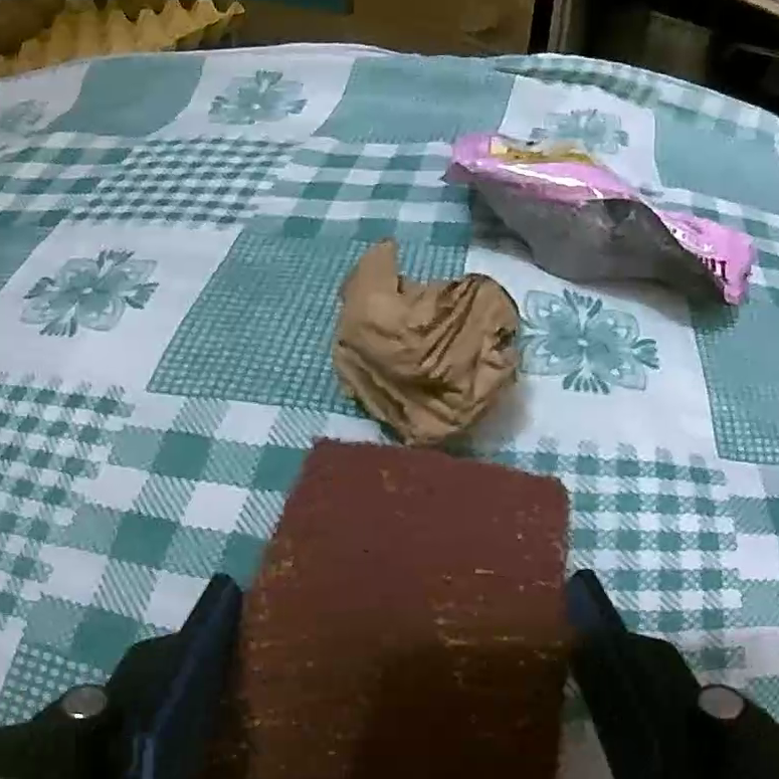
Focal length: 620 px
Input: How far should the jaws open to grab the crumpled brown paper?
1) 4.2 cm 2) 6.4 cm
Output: 1
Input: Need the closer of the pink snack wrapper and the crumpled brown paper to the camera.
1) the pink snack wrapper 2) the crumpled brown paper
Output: 2
